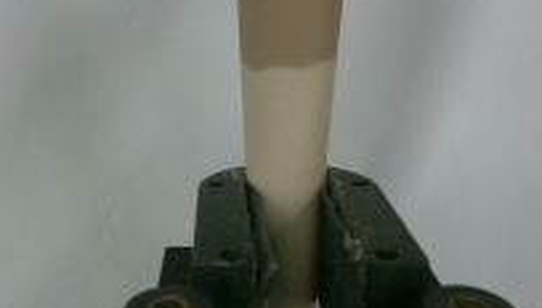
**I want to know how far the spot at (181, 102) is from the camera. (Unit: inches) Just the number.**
6.4

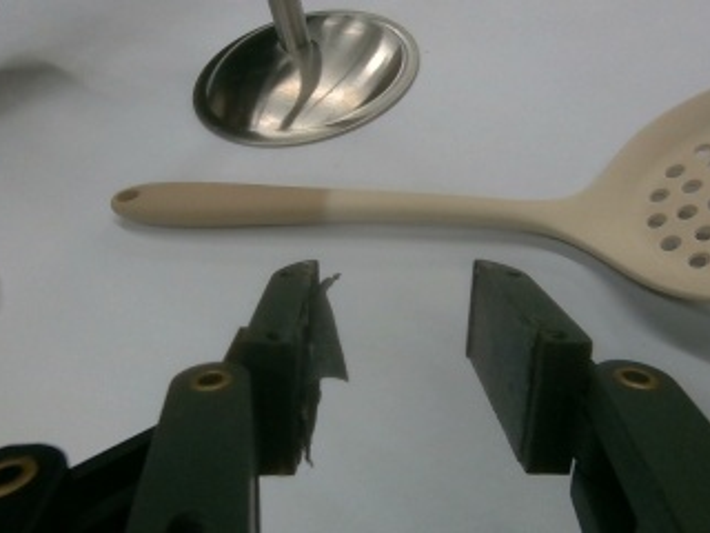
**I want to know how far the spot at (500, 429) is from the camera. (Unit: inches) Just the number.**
6.6

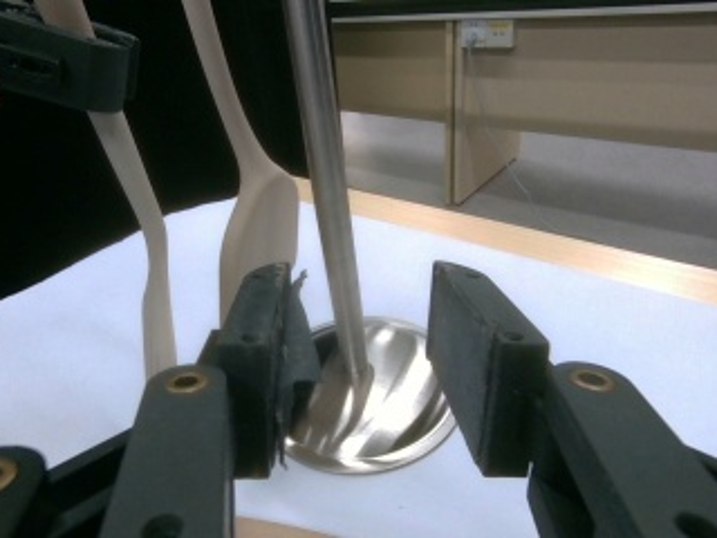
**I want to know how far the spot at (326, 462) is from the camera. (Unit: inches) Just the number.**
11.9

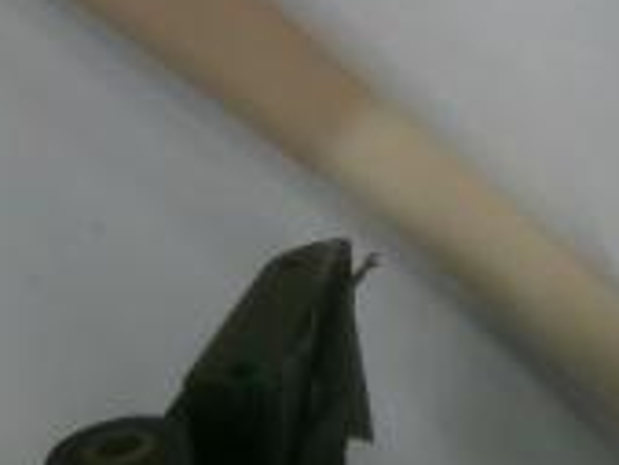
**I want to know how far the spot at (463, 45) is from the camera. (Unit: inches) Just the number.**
5.2

